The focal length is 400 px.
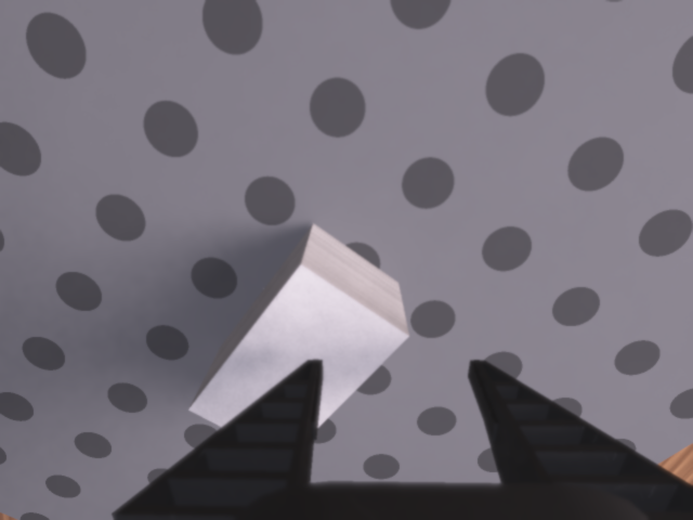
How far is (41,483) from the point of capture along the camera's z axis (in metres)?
0.195

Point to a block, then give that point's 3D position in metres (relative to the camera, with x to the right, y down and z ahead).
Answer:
[304, 325], at (-0.012, 0.019, 0.113)

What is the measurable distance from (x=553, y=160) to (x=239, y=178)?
100 mm

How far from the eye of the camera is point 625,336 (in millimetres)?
151

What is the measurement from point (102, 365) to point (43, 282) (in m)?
0.040

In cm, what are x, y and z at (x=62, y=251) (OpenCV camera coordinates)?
(-10.2, -0.3, 14.2)

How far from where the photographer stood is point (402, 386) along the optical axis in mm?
164

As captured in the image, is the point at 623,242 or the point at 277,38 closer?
the point at 277,38

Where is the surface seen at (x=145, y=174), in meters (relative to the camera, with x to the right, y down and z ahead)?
(-0.066, -0.028, 0.130)

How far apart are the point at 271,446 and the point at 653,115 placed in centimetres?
13.8

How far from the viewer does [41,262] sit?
144 mm

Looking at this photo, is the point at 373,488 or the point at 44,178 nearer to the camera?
the point at 373,488

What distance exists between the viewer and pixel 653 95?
0.381 feet

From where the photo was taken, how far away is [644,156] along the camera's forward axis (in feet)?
0.405

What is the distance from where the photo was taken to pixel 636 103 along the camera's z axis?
0.117 metres

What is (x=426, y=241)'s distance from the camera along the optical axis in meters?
0.137

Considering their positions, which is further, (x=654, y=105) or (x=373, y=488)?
(x=654, y=105)

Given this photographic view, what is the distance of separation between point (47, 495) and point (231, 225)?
181mm
